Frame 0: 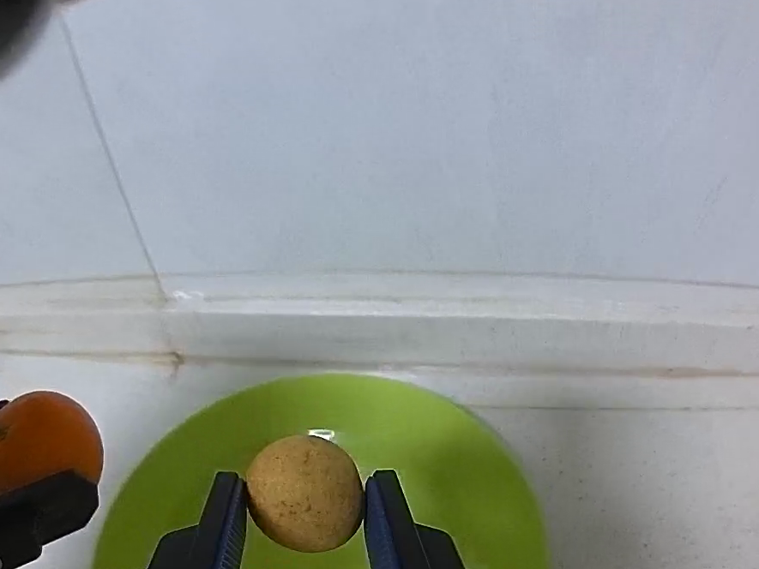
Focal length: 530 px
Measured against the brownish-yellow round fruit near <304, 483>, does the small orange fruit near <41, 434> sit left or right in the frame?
left

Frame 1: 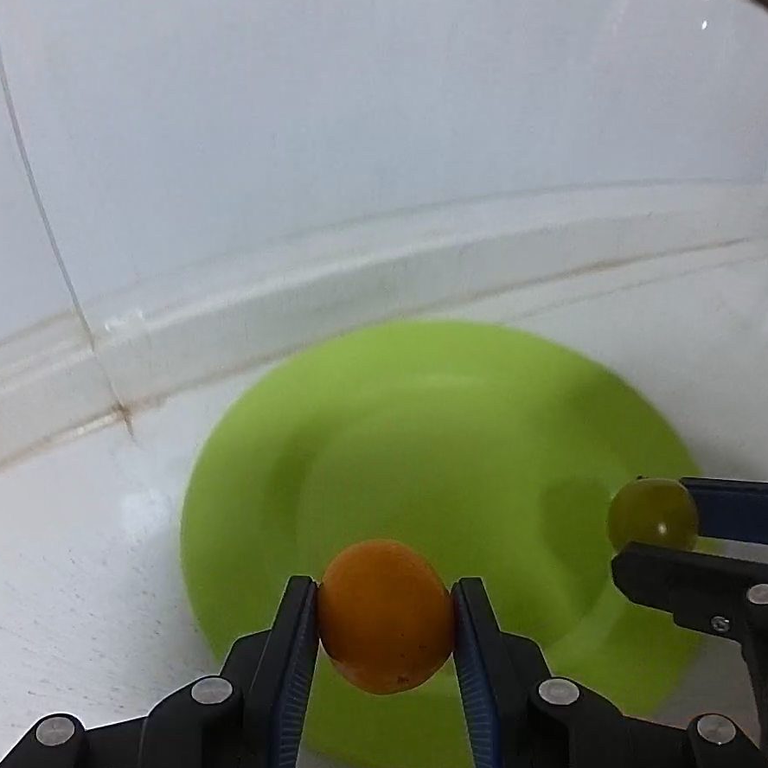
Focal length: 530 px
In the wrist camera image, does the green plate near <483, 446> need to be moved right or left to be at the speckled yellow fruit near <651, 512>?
right

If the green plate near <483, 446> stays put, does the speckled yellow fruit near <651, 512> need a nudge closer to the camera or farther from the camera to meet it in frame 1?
farther

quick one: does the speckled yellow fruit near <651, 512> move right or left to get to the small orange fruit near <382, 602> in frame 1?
left

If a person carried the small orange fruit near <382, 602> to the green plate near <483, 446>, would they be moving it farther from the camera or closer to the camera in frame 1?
farther

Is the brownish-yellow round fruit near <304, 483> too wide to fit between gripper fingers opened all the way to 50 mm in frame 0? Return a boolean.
false

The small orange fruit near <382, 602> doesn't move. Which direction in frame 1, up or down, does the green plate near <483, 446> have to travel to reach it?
down

